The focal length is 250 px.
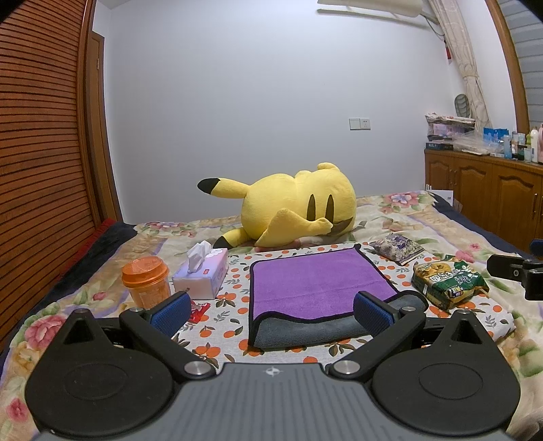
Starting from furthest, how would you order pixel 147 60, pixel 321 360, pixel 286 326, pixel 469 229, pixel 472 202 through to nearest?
pixel 147 60 > pixel 472 202 > pixel 469 229 > pixel 286 326 > pixel 321 360

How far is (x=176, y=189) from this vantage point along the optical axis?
70.92 inches

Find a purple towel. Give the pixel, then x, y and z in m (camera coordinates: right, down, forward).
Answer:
(316, 282), at (0.090, 0.101, 0.534)

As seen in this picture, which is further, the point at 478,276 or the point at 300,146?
the point at 300,146

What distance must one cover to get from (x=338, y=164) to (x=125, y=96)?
1.773 m

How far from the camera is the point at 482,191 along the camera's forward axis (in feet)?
3.795

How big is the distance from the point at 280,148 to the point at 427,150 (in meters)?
1.213

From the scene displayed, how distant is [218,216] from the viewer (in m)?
1.888

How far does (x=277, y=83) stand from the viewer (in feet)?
5.204

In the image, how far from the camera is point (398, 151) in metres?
1.766

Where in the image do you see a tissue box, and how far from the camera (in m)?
[204, 271], 0.507 m

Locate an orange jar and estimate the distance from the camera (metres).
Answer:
(146, 282), 0.344 metres

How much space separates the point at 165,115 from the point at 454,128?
2.185 metres

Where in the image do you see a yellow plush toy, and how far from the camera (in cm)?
(299, 207), 77.8 cm

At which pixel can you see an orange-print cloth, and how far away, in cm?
(234,288), 54.2 cm

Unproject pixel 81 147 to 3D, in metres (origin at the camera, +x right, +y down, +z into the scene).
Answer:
(-0.746, -0.341, 0.720)

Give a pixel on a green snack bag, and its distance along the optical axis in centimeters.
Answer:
(448, 282), 39.0 centimeters

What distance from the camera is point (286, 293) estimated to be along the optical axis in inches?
19.71

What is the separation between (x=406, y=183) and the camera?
1.852 metres

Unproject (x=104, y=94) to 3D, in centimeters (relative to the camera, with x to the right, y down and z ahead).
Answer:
(-140.5, -116.6, 149.0)

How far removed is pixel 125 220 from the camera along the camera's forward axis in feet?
6.100

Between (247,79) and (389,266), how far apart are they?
1631 mm

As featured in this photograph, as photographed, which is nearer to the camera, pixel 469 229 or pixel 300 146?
pixel 469 229
